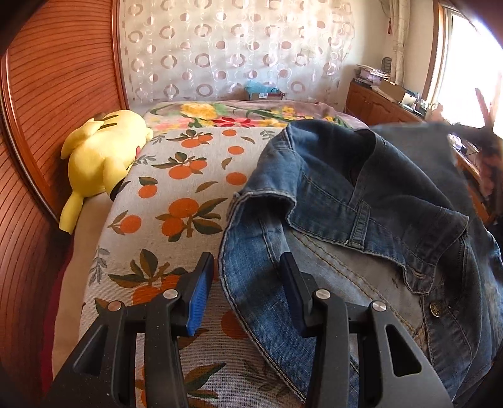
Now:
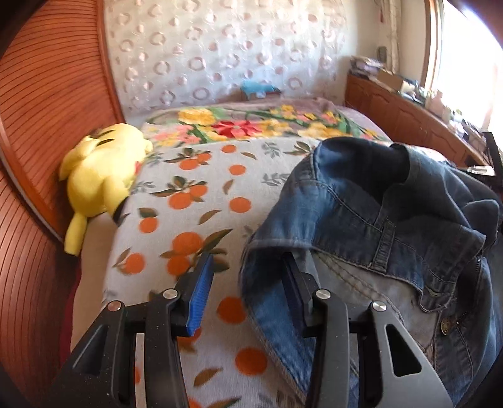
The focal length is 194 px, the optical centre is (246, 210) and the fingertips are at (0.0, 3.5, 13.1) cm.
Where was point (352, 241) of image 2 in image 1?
[327, 220]
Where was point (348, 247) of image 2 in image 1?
[322, 225]
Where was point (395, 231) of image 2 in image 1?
[370, 212]
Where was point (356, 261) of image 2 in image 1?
[332, 239]
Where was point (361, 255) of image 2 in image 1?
[337, 233]
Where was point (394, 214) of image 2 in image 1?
[369, 196]
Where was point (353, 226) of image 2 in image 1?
[327, 206]
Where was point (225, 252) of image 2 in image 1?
[219, 217]
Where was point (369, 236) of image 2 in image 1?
[344, 216]
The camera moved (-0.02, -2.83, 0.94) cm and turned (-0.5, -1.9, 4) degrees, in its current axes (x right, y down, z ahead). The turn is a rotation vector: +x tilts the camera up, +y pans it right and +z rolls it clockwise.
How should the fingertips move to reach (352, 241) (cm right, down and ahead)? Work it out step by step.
Match in image 1: (327, 220)
Lens distortion: too large to triangulate
Estimated depth ≈ 14.4 cm
Right of the camera ≈ 8.8 cm
Down from the camera ≈ 2.6 cm
From the fingertips = (right, down, depth) − fingertips = (8.8, 2.6, 14.4) − (0.0, 3.5, 13.1) = (8.8, -0.9, 1.3) cm
Between the fingers? no
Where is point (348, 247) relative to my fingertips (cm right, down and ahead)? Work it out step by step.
Match in image 1: (322, 225)
Lens distortion: too large to triangulate
Estimated depth ≈ 14.3 cm
Right of the camera ≈ 8.4 cm
Down from the camera ≈ 3.0 cm
From the fingertips = (right, down, depth) − fingertips = (8.4, 3.0, 14.3) − (0.0, 3.5, 13.1) = (8.4, -0.5, 1.2) cm
Between the fingers? no
